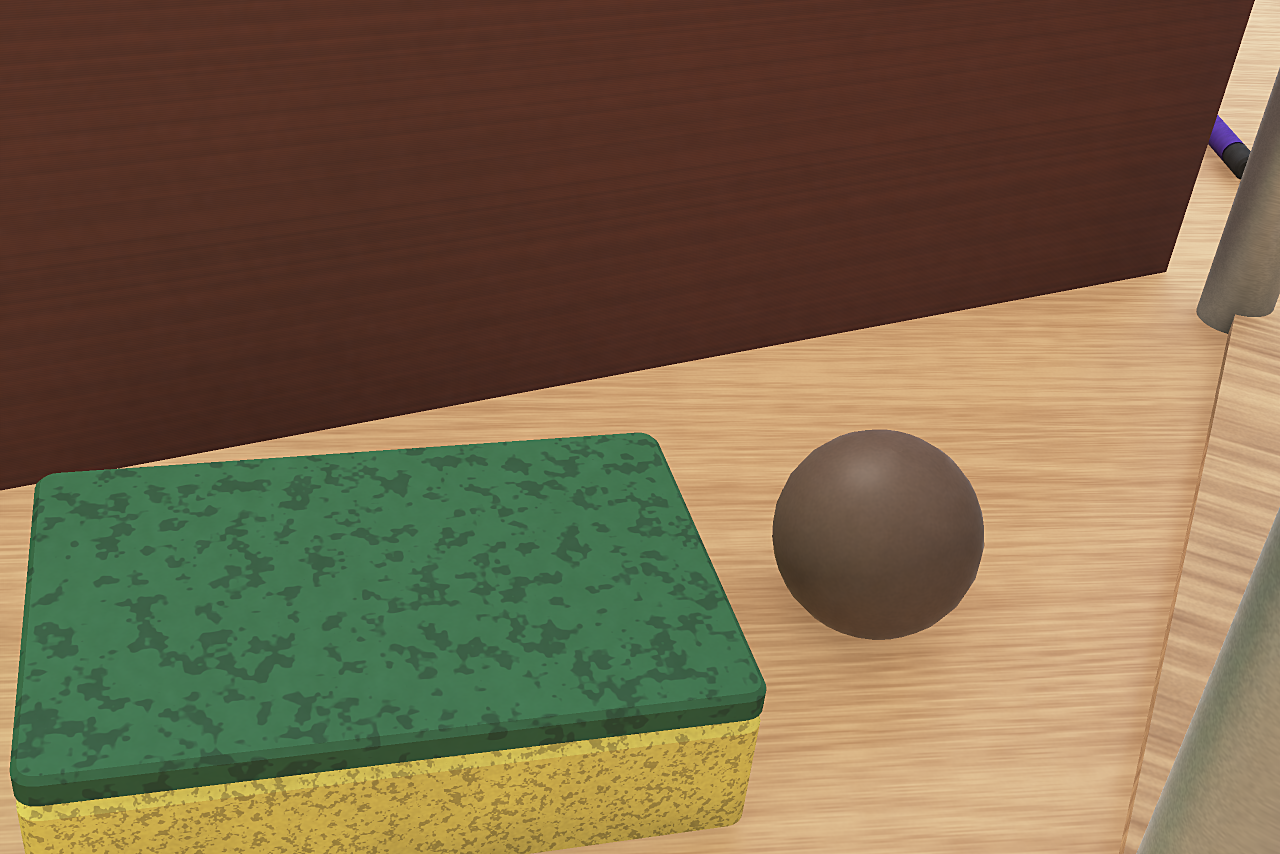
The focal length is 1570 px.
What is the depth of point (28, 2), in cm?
26.6
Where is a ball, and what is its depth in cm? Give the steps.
Position in the image: (878, 534)
Edge pixels: (772, 535), (983, 535)
Apparent size = 983 - 772 = 211 px
True size ≈ 3.9 cm
Depth = focal length * true size / apparent size = 1570 * 3.9 / 211 = 29.0 cm
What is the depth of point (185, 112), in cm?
28.9
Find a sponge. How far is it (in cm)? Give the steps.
Position in the image: (378, 656)
Edge pixels: (17, 682), (741, 632)
Apparent size = sqrt((741 - 17)^2 + (682 - 632)^2) = 726 px
True size ≈ 11.1 cm
Depth = focal length * true size / apparent size = 1570 * 11.1 / 726 = 24.0 cm
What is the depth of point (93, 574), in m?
0.25
